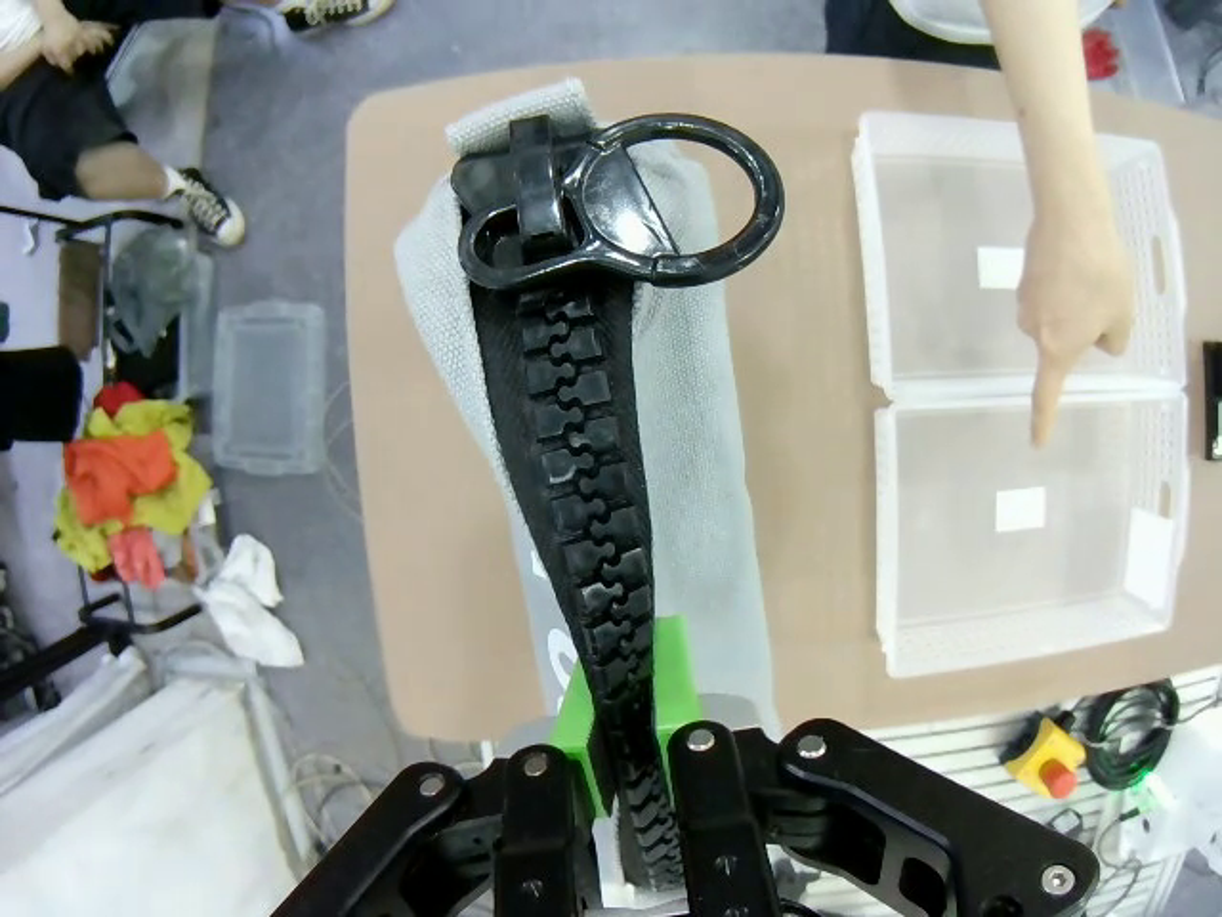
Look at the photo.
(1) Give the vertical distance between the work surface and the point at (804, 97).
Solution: 0.0 centimetres
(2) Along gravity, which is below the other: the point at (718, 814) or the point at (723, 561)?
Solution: The point at (723, 561)
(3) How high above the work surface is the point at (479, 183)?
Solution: 43.4 centimetres
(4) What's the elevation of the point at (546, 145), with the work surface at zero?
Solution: 43.5 centimetres
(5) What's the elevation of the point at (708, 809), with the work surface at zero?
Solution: 47.2 centimetres
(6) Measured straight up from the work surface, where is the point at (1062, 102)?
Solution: 19.8 centimetres
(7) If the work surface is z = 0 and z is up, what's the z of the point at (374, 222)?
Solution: 0.0 centimetres
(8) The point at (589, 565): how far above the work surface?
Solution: 44.2 centimetres
